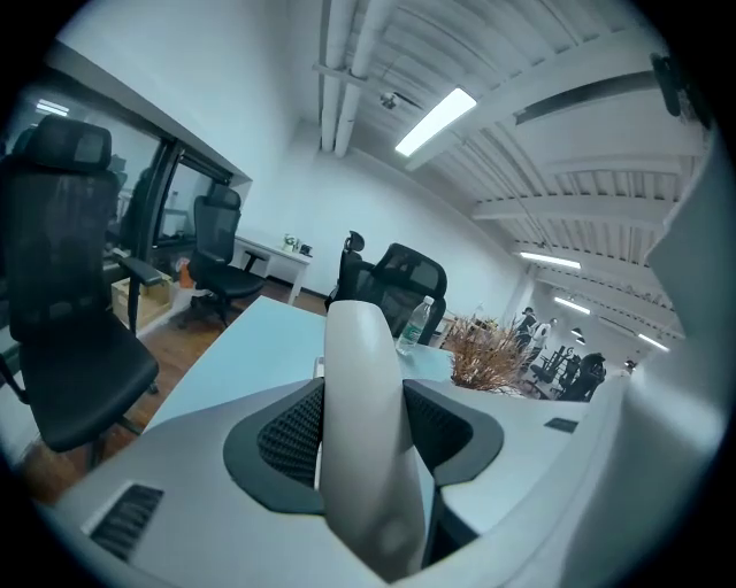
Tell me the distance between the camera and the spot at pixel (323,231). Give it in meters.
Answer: 2.423 m.
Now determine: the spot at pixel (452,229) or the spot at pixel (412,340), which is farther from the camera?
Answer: The spot at pixel (452,229).
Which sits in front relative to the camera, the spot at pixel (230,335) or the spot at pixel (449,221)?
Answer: The spot at pixel (230,335).
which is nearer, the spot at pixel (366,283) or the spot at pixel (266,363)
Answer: The spot at pixel (266,363).
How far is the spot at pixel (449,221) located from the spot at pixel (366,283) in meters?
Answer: 2.961 m.
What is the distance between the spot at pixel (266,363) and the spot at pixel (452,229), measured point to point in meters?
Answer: 3.438 m.
